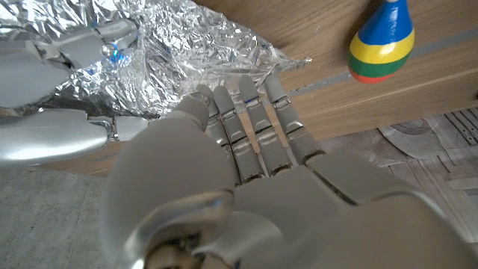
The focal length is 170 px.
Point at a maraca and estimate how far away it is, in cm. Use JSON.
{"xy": [382, 41], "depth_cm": 16.3}
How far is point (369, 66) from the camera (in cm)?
17.9
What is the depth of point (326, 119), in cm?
38.7
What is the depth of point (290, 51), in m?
0.22
